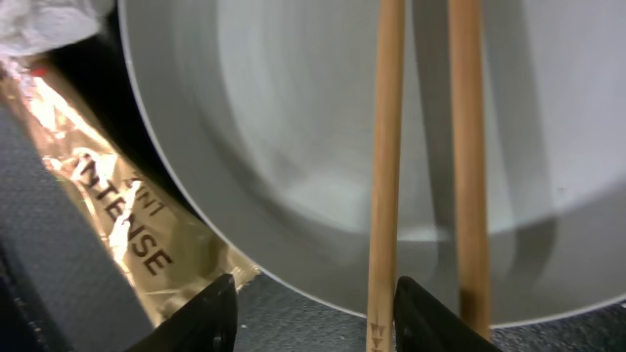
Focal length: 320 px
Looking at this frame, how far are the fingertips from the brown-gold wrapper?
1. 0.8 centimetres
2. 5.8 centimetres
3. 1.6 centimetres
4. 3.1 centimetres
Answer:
2. 5.8 centimetres
